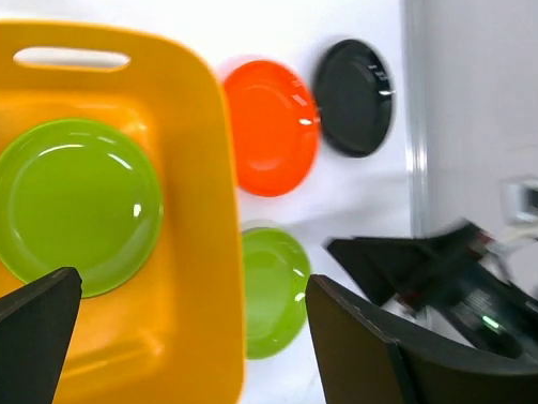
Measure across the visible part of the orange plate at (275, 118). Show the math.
Real size ~ 14.8 cm
Edge pixels: (265, 60), (284, 192)
Apparent size = sqrt((284 - 265)**2 + (192 - 60)**2) = 133 px
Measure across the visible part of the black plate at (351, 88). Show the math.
Real size ~ 14.7 cm
Edge pixels: (341, 42), (368, 154)
Apparent size = sqrt((368 - 341)**2 + (154 - 42)**2) = 115 px
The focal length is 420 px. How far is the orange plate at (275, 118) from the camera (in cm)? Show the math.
Distance = focal length * real size / apparent size = 420 * 14.8 / 133 = 46.7 cm
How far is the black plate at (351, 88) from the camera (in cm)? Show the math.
Distance = focal length * real size / apparent size = 420 * 14.7 / 115 = 53.7 cm
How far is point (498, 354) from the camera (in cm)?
33.6
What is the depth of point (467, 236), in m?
0.323
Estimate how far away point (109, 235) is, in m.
0.372
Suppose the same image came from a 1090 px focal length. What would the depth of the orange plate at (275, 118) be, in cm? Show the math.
Distance = focal length * real size / apparent size = 1090 * 14.8 / 133 = 121.3 cm
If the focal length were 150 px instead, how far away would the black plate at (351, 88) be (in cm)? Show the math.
Distance = focal length * real size / apparent size = 150 * 14.7 / 115 = 19.2 cm
